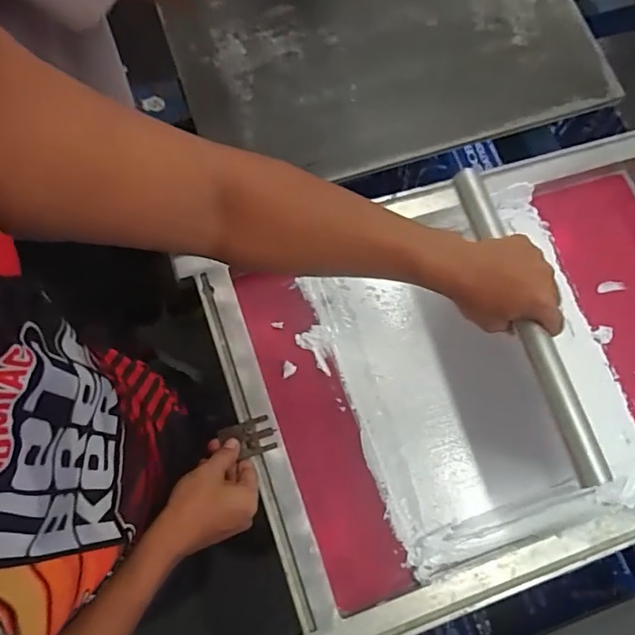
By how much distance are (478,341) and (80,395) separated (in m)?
0.548

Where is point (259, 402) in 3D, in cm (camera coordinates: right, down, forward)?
(-6.2, 9.9, 53.7)

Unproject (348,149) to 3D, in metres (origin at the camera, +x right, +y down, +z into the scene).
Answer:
(0.048, -0.227, 0.739)

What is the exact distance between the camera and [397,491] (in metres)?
0.517

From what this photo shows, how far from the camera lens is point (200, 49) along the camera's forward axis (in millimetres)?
793

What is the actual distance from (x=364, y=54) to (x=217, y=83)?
0.222 metres

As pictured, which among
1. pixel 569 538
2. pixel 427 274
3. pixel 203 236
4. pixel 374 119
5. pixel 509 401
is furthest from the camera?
pixel 374 119

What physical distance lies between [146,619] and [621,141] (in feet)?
4.997

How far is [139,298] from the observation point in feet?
3.684

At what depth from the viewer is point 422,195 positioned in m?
0.648

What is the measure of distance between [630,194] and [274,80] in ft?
1.714

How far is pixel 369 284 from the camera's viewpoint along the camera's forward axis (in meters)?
0.619

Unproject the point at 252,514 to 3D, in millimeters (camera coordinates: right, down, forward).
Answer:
(-62, 192, 449)

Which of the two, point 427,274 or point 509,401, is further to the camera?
point 509,401

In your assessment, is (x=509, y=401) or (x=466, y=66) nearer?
(x=509, y=401)

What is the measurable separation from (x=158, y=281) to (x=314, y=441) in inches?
28.26

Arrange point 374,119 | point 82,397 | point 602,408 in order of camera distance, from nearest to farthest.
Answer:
point 82,397 → point 602,408 → point 374,119

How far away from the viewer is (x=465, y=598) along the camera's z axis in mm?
451

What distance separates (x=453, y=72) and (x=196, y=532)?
2.437ft

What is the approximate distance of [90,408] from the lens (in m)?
0.339

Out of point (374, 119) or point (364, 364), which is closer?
point (364, 364)

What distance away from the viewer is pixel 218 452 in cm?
48.7

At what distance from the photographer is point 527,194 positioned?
0.664 meters
